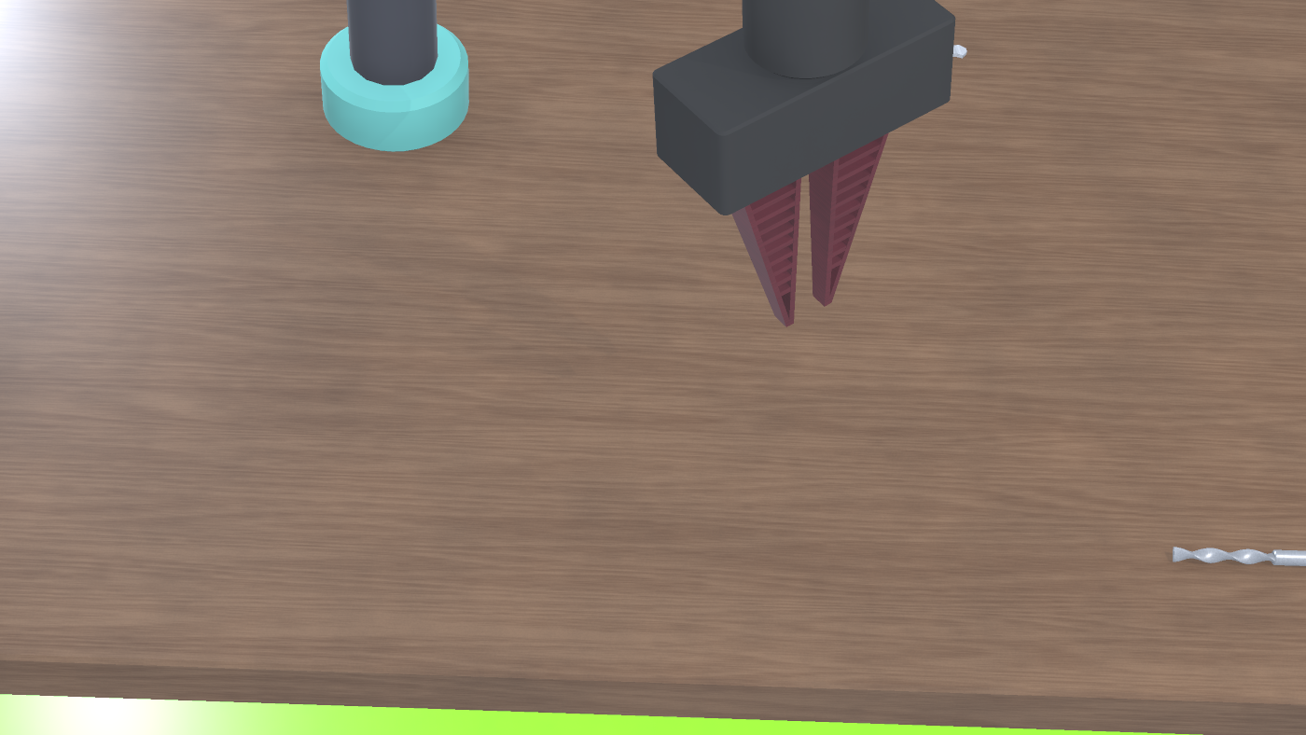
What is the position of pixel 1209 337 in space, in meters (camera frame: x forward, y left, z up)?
(1.157, -0.276, 0.015)

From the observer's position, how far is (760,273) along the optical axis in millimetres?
999

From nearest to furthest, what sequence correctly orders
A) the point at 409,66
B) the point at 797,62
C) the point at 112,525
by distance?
the point at 797,62
the point at 112,525
the point at 409,66

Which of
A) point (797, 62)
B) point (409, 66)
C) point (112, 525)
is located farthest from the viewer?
point (409, 66)

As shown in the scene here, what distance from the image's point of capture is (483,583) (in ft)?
3.395

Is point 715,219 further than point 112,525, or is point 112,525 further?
point 715,219

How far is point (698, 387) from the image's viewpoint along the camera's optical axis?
3.670 feet

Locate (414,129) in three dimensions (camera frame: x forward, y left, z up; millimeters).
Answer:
(1204, 123, 123)

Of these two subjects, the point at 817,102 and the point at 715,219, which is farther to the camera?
the point at 715,219

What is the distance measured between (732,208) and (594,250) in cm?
26.7

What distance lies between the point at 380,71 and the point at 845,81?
35.8 cm

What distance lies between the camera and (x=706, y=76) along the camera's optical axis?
35.81 inches

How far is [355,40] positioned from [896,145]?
289 millimetres

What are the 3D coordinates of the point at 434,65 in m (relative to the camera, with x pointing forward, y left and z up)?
(1.211, 0.114, 0.157)

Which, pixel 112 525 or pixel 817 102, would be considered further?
pixel 112 525

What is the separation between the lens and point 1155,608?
3.423 ft

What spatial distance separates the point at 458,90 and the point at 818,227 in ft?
0.926

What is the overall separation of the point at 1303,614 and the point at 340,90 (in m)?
0.540

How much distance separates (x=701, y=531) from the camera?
1060mm

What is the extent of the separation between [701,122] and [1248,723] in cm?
37.3

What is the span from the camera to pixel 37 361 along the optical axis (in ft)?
3.640

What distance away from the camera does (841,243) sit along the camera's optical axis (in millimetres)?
1012

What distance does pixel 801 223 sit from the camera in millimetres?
1197
